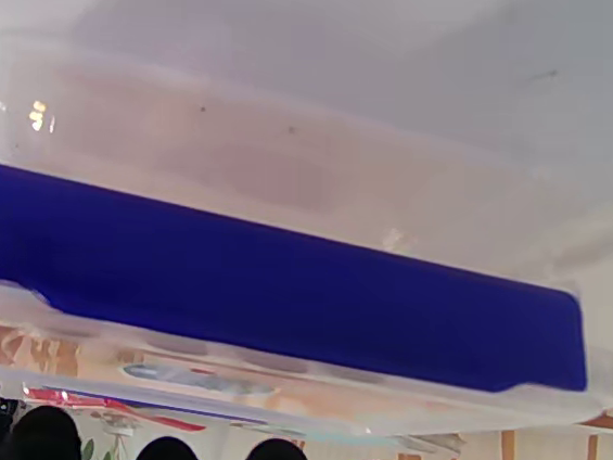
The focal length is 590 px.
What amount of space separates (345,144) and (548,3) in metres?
0.065

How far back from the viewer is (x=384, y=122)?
18.4 cm

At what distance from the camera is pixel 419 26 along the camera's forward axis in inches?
6.00

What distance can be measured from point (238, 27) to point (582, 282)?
7.91 inches

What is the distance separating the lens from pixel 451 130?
7.47 inches

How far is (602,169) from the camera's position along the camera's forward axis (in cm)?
20.8

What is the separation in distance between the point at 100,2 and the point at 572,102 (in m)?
0.124

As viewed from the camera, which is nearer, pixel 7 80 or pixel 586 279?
pixel 7 80

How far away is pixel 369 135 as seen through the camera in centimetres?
19.1

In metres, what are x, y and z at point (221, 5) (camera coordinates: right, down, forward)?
(-0.021, -0.053, 0.144)

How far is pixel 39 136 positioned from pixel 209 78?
6.7 centimetres

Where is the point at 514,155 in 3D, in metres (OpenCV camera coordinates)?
(0.060, -0.022, 0.202)

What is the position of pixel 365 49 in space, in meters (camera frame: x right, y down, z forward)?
(0.013, -0.045, 0.159)

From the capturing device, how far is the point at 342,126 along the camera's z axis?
0.186 metres

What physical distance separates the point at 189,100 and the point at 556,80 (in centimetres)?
9.4

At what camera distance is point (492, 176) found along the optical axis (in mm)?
212

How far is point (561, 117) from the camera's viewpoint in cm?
18.5

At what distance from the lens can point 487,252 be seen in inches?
10.31

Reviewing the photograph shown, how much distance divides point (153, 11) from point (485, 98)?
9.1cm

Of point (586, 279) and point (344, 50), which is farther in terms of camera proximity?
point (586, 279)
